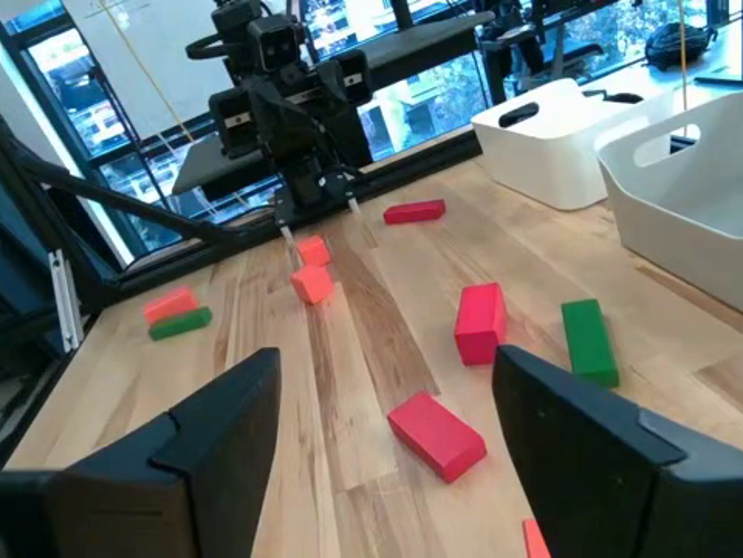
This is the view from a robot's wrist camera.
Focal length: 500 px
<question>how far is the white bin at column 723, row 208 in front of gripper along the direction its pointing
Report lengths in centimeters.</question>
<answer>30.8 centimeters</answer>
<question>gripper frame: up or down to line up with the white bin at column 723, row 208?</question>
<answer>down</answer>
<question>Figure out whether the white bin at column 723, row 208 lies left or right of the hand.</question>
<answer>right</answer>
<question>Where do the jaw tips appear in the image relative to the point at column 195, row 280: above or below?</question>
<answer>below</answer>
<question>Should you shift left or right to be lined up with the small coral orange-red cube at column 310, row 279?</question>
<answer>left</answer>
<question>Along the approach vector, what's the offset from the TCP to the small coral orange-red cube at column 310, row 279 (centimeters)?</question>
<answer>39.8 centimeters</answer>
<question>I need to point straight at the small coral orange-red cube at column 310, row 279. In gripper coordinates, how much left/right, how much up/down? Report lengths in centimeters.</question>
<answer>left by 5.0 centimeters and down by 12.9 centimeters</answer>
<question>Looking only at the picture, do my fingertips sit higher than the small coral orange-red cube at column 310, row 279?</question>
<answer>no</answer>
